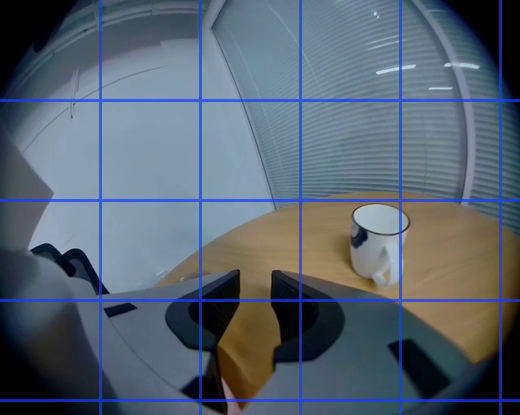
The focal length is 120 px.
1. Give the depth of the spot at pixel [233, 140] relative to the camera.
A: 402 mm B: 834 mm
B
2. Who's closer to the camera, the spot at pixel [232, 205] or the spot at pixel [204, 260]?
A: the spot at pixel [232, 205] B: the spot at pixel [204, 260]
B
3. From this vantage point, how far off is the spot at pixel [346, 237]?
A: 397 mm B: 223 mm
B
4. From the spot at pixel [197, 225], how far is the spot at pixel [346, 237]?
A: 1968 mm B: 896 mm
B
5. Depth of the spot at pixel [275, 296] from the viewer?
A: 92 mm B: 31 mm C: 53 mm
A
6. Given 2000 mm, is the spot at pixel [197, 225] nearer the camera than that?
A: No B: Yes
B
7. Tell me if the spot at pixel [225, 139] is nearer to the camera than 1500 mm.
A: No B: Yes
B
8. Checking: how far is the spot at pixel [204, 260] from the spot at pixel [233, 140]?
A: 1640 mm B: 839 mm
B
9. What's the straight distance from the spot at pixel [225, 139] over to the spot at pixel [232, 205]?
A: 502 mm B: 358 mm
A
